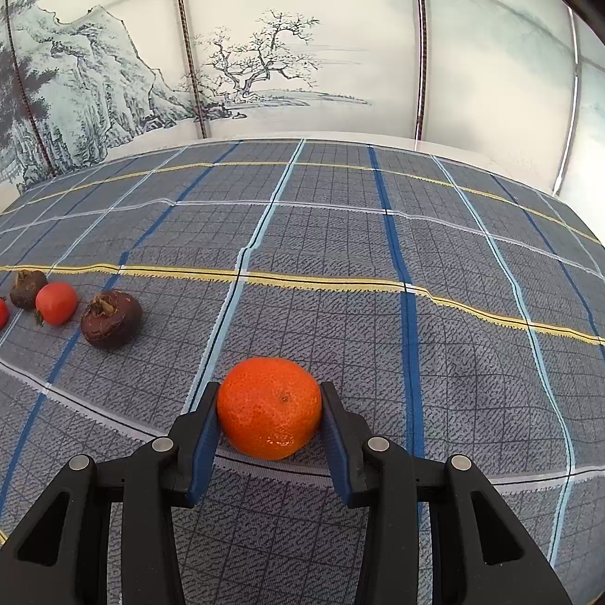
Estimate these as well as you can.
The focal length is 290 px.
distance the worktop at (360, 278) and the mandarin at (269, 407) approximately 11.2 centimeters
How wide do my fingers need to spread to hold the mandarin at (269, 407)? approximately 4.0 centimeters
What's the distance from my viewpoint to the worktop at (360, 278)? approximately 17.5 centimeters
